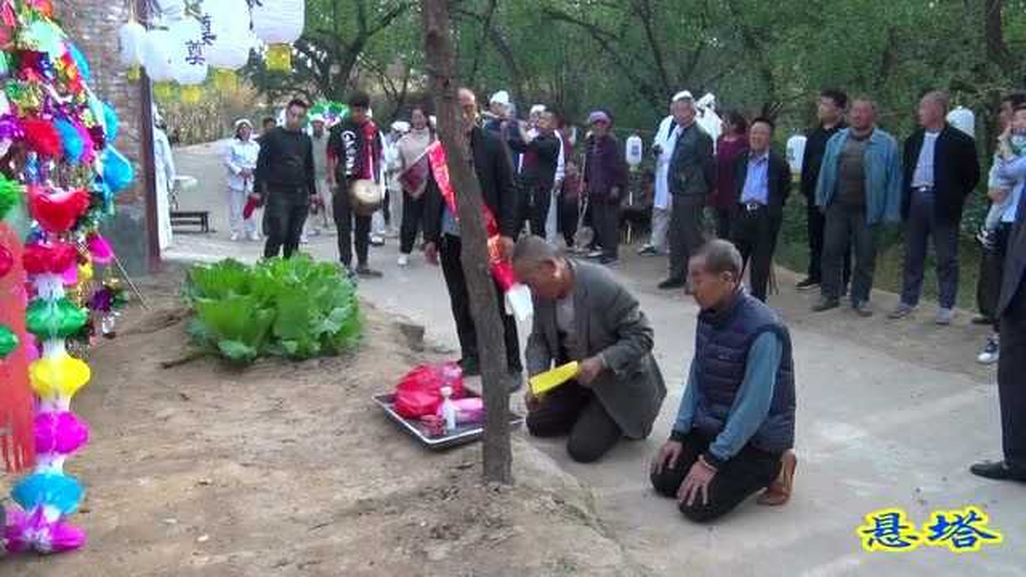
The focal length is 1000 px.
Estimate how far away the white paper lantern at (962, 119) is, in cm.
969.5
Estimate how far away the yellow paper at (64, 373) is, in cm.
371.1
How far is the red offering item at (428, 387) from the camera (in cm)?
517.2
